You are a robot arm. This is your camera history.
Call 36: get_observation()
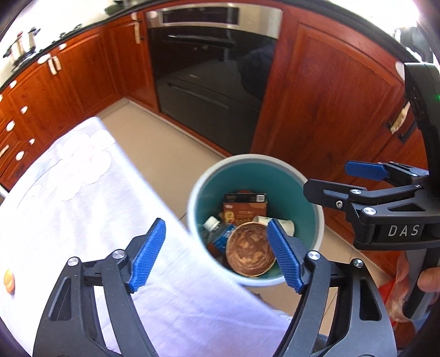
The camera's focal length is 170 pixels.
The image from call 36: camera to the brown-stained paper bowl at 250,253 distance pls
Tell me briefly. 12.0 inches, roughly.
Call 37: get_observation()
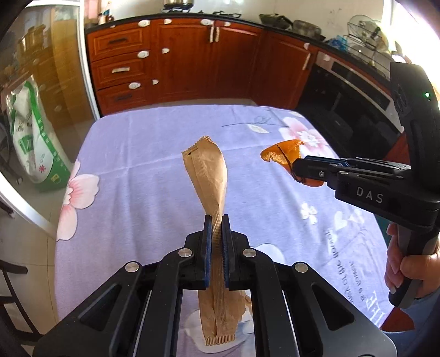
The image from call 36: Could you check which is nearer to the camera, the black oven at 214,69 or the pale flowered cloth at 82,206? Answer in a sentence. I'd say the pale flowered cloth.
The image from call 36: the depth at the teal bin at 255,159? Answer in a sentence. The camera is 12.3 inches from the teal bin at 255,159.
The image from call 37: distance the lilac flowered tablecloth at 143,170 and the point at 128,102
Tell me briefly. 41.7 inches or so.
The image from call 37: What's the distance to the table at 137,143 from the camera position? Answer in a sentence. I'd estimate 11.1 inches.
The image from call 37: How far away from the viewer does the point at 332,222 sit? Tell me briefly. 9.0 inches.
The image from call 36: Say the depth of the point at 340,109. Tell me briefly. Looks like 11.9 inches.
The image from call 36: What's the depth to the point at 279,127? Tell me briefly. Estimated at 18.6 inches.
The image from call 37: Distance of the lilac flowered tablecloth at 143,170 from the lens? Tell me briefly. Maybe 9.7 inches.
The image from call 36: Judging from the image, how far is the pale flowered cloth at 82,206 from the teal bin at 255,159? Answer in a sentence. My estimate is 11.9 inches.
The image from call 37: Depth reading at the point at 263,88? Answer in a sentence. The depth is 44.9 inches.
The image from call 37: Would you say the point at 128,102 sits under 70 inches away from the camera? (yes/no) yes
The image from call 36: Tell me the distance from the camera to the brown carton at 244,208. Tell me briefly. About 15.0 inches.
